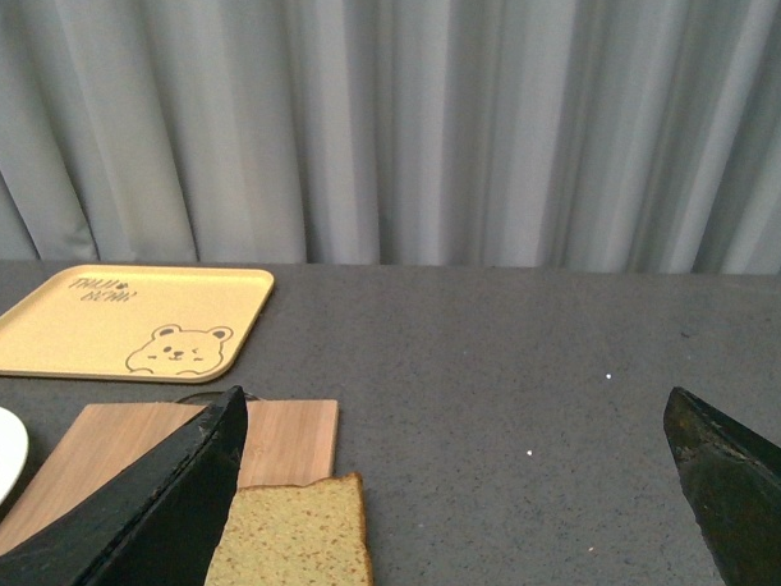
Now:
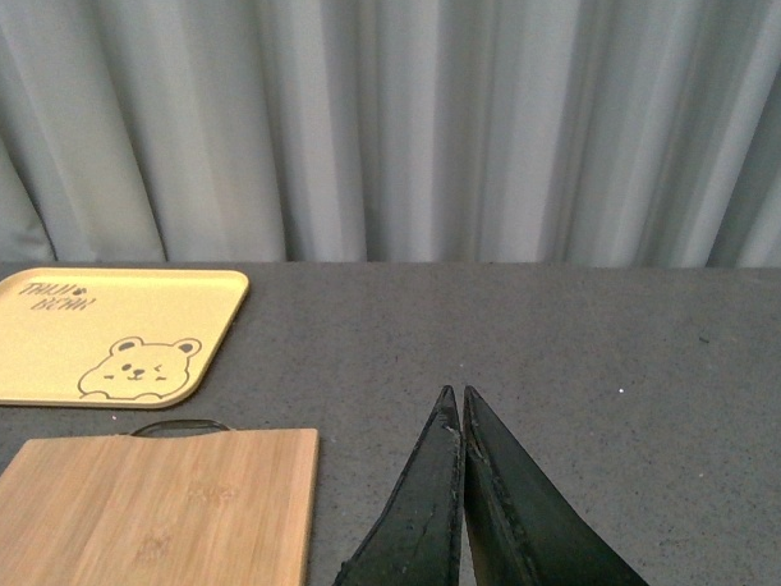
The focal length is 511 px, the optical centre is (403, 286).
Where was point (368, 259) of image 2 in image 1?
[381, 262]
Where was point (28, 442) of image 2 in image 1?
[87, 406]
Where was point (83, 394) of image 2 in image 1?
[131, 371]
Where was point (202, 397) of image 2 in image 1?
[235, 375]
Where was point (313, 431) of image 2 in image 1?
[334, 402]
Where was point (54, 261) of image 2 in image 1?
[97, 260]
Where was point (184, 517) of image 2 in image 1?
hidden
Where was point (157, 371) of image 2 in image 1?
[195, 353]
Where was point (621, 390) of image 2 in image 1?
[608, 376]
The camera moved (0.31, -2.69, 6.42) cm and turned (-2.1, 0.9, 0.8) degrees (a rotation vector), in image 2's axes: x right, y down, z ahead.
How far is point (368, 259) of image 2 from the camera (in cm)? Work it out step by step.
Match in image 1: (381, 262)
Lens distortion: small
With the camera's turn undone = (381, 262) rotated by (2.1, -0.9, -0.8) degrees = (372, 244)
Parallax in y = 244 - 259 = -15 px
Pixels from centre = 244 - 286 = -42 px
Depth = (focal length * move down - pixels from centre * move ahead) / parallax = (511 * (-2.69) - (-42) * 6.42) / (-15) = (-1374.59 - (-269.64)) / (-15) = -1104.95 / (-15) = 73.7 cm
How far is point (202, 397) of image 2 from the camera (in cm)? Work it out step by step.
Match in image 1: (235, 375)
Lens distortion: small
With the camera's turn undone = (235, 375) rotated by (2.1, -0.9, -0.8) degrees = (228, 359)
Parallax in y = 359 - 397 = -38 px
Pixels from centre = 359 - 286 = 73 px
Depth = (focal length * move down - pixels from centre * move ahead) / parallax = (511 * (-2.69) - 73 * 6.42) / (-38) = (-1374.59 - 468.66) / (-38) = -1843.25 / (-38) = 48.5 cm
